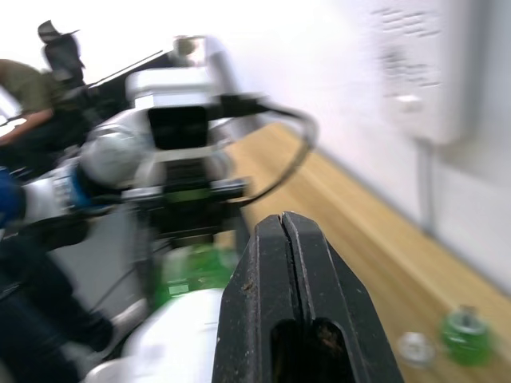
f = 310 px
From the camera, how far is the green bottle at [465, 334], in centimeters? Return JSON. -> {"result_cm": 29.6}
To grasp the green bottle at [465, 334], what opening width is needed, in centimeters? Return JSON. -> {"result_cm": 4.6}
